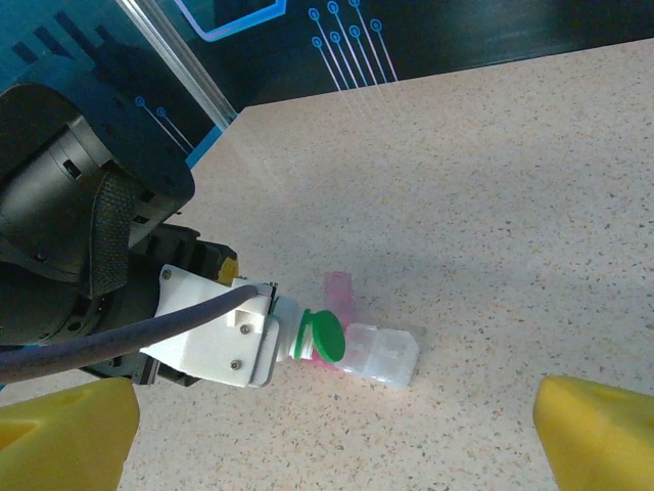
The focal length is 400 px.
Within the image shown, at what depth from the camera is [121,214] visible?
0.151m

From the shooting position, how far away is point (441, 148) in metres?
0.450

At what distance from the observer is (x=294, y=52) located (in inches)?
25.79

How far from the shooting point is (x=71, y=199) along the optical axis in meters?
0.143

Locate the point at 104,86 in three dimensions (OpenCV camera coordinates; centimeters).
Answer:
(-9.1, -6.7, 16.2)

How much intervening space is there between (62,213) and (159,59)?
758 millimetres

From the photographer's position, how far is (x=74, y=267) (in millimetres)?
159

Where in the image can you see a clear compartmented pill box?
[383, 353]

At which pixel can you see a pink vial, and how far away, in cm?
(338, 294), 35.9 cm

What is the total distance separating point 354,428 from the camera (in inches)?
11.66

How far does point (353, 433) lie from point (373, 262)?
0.159 metres

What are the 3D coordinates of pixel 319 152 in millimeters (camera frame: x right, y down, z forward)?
(-13, -138, 572)

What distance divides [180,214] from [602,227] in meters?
0.583

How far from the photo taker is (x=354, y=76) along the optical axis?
631mm

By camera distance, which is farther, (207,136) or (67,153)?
(207,136)

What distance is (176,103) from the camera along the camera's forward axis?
808 mm

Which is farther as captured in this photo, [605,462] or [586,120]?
[586,120]

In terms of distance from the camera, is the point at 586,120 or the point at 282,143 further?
the point at 282,143

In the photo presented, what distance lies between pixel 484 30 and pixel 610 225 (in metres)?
0.304
